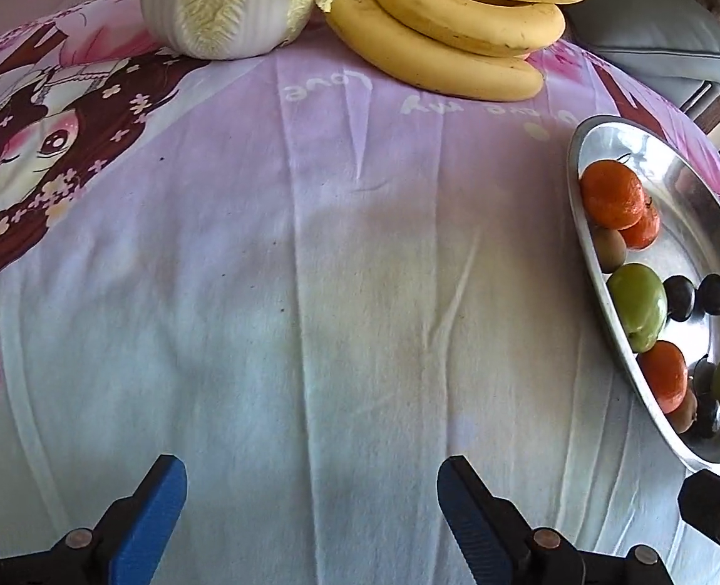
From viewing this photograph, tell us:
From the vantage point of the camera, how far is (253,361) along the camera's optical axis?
139mm

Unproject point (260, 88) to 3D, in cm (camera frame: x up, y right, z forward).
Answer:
(12.3, -5.3, 20.0)

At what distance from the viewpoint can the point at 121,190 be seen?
0.16 m

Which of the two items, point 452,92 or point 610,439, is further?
point 452,92

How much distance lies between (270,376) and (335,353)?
26 millimetres

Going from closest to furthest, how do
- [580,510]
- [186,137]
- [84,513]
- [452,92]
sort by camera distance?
[84,513] → [580,510] → [186,137] → [452,92]

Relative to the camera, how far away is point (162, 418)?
0.12m

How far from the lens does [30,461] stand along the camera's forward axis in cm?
10.4

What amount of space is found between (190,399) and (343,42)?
24.6 cm

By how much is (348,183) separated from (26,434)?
187mm

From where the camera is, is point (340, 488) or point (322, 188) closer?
point (340, 488)

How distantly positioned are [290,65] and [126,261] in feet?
0.52

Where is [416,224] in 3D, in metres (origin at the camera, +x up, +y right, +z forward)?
(0.032, 0.026, 0.177)

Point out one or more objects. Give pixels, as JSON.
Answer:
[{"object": "plate", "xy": [687, 192]}]

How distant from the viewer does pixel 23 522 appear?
0.301ft

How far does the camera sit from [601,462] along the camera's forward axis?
0.14 metres

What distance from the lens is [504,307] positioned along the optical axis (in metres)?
0.17

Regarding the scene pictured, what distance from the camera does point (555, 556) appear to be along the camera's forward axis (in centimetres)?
6.1
